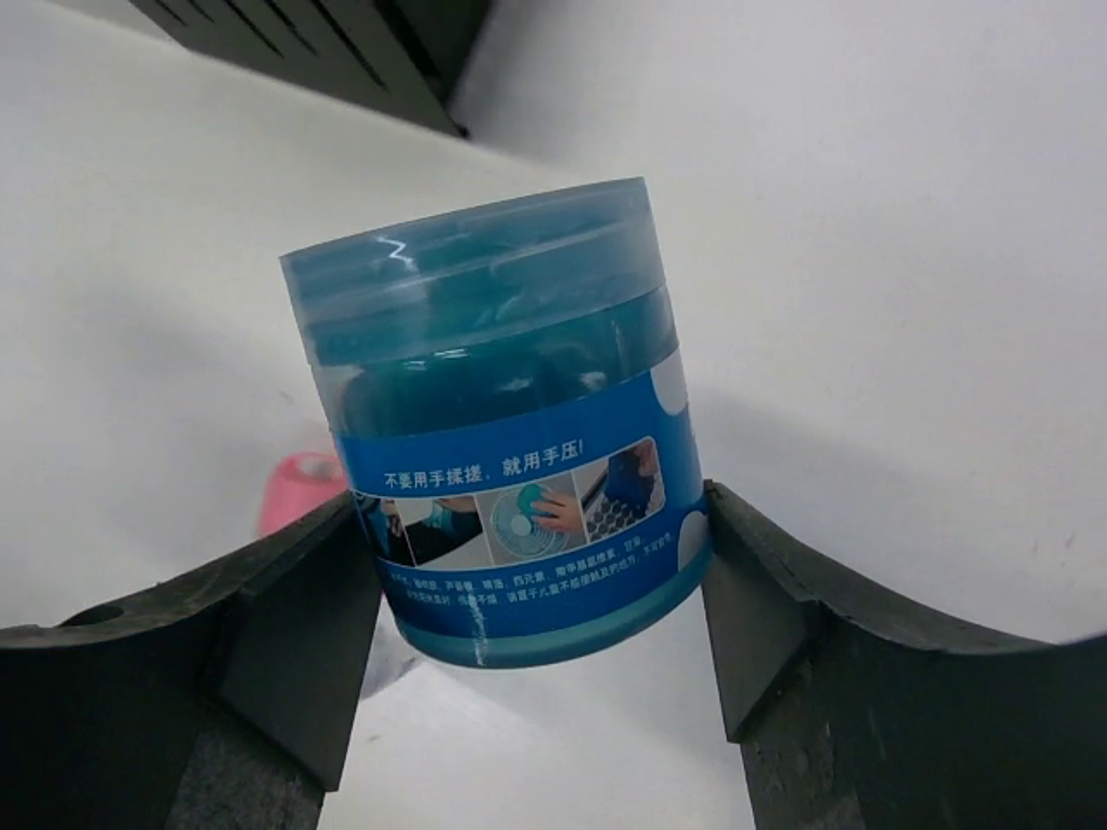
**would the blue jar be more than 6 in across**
No.

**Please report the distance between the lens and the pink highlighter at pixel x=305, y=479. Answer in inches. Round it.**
12 in.

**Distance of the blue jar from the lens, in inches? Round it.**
4 in.

